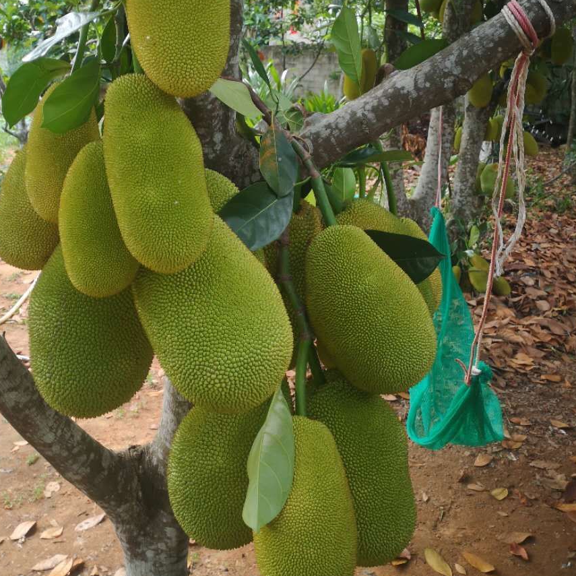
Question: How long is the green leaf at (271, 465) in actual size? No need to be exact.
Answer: About 18cm, I think.

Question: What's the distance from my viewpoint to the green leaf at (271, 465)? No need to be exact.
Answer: The green leaf at (271, 465) sits about 117cm away.

